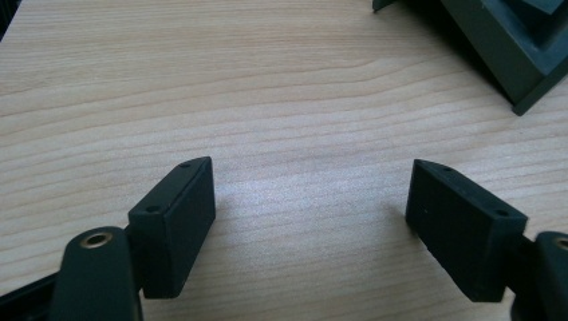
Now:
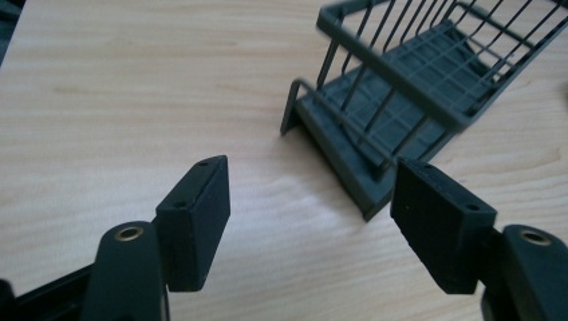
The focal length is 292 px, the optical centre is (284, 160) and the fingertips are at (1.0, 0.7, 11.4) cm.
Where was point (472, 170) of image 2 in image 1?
out of view
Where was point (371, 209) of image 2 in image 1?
[532, 90]
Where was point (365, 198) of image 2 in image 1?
[525, 69]
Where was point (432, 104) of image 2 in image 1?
out of view
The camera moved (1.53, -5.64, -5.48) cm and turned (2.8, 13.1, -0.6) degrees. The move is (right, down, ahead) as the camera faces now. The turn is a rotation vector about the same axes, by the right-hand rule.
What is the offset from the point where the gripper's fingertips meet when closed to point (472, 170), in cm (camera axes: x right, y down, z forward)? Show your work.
Same point in image 1: out of view, so can't triangulate
Depth by eye ≈ 25.3 cm
Right of the camera ≈ 16.5 cm
Down from the camera ≈ 0.9 cm
From the fingertips = (right, down, depth) - fingertips = (16.5, 0.9, 25.3) - (1.0, 0.7, 11.4) = (15.5, 0.2, 13.9) cm
Between the fingers? no
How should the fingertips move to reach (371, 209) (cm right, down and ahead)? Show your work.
Same point in image 1: (532, 90)
Lens distortion: small
With the camera's turn undone = (532, 90) rotated by (-2.8, -13.1, 0.6) degrees = (433, 116)
Disparity in y = 116 - 209 = -93 px
Pixels from centre = 116 - 160 = -44 px
Depth = (focal length × move down - pixels from centre × move ahead) / disparity = (292 × (-5.64) - (-44) × (-5.48)) / (-93) = (-1646.88 - 241.12) / (-93) = -1888 / (-93) = 20.3 cm
Right of the camera = (x - centre x) × depth / focal length = (371 - 284) × 20.3 / 292 = 6.0 cm
Down from the camera = (y - centre y) × depth / focal length = (209 - 160) × 20.3 / 292 = 3.4 cm
From the fingertips = (right, down, depth) - fingertips = (6.0, 3.4, 20.3) - (1.0, 0.7, 11.4) = (5.0, 2.7, 8.9) cm
Between the fingers? no
